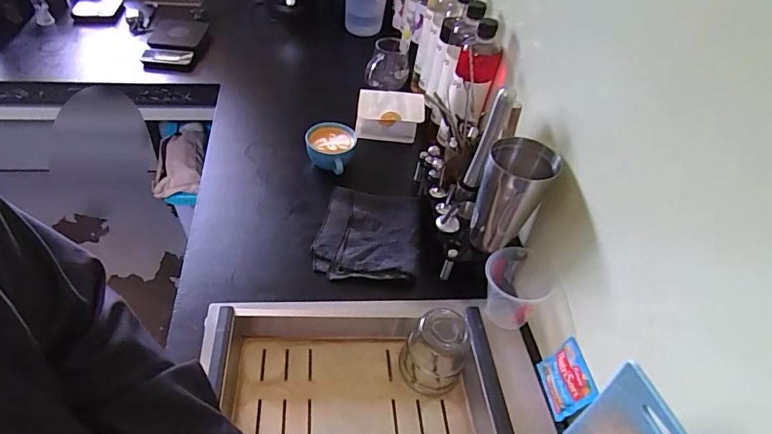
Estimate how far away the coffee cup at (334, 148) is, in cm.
85.3
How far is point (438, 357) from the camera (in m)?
0.56
